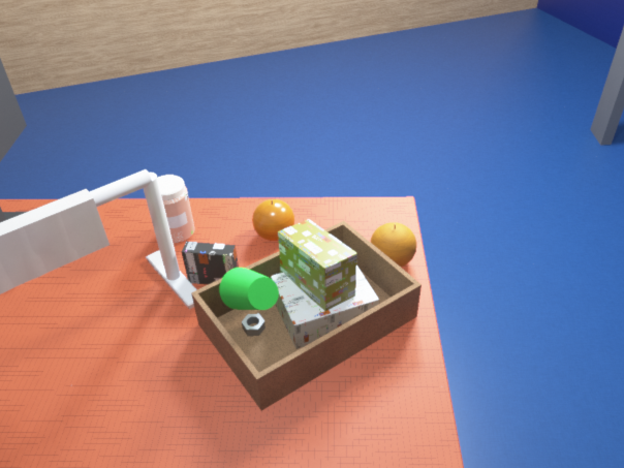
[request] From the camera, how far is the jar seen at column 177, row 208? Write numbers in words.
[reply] one thousand fifty-four millimetres
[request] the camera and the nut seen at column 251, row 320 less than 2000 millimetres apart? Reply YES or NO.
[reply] YES
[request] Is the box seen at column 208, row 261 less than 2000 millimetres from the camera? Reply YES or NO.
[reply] YES
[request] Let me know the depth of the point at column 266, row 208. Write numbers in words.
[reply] one thousand sixty-five millimetres
